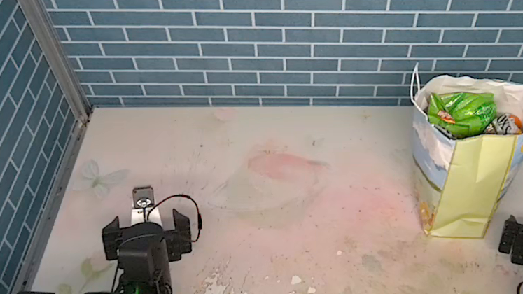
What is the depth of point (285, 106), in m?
1.266
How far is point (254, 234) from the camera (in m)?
1.030
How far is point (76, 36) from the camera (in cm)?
113.2
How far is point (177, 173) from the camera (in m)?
1.128
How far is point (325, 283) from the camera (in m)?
0.957
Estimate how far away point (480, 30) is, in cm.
111.8
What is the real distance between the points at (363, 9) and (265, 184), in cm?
42.4
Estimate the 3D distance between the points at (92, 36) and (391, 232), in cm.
77.2
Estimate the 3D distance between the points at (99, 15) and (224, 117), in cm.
34.9
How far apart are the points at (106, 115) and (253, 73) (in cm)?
37.5
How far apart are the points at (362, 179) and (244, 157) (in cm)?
26.7
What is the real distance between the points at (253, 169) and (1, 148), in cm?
48.6
